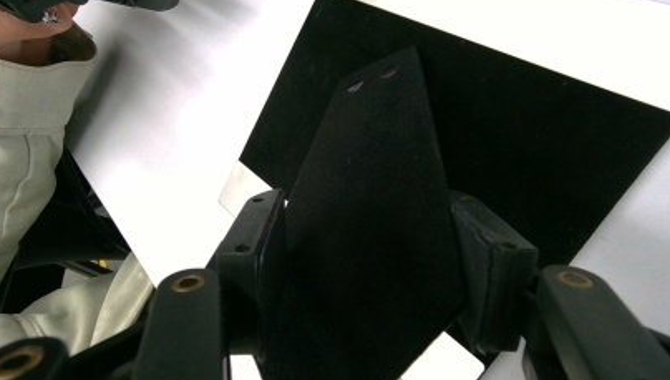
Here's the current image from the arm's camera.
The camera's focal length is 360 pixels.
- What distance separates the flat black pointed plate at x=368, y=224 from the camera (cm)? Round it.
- Estimated at 9 cm.
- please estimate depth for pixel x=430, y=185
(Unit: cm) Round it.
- Roughly 9 cm.
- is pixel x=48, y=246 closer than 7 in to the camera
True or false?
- False.
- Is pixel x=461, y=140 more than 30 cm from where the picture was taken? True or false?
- False.
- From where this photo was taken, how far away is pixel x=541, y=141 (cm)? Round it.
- Depth: 13 cm.
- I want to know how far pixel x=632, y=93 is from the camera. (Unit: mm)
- It's roughly 115 mm from the lens.
